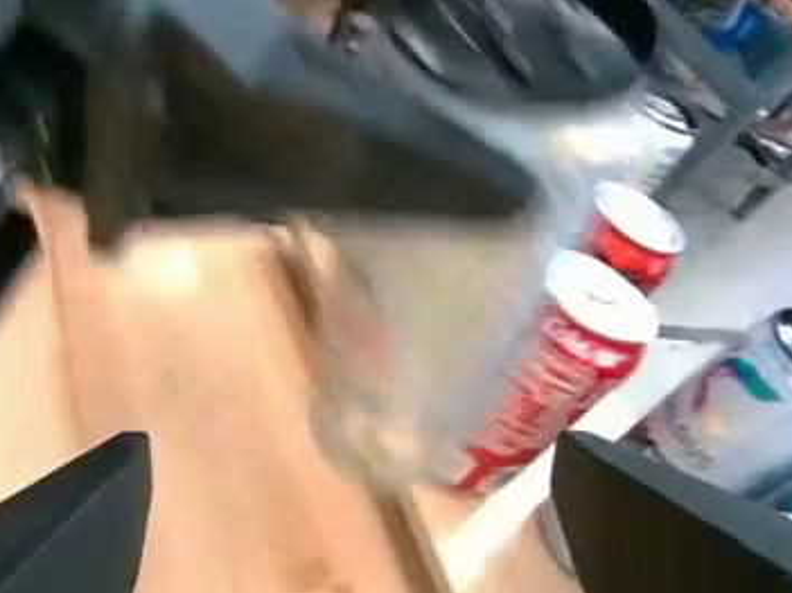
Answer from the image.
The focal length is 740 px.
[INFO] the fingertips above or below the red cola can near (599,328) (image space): Below.
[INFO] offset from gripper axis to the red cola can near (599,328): Right 111 millimetres; down 43 millimetres.
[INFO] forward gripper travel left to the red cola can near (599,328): 185 millimetres.
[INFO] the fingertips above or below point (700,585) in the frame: Above.
